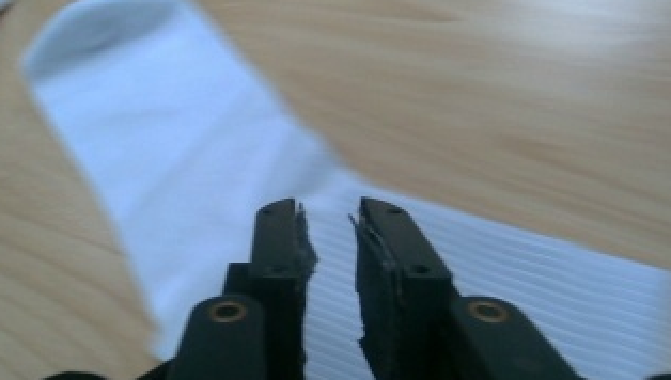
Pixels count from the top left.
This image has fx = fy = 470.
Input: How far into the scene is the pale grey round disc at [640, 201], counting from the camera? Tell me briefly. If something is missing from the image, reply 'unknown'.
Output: unknown
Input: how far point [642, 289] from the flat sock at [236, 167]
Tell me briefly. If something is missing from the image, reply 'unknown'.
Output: Roughly 142mm.
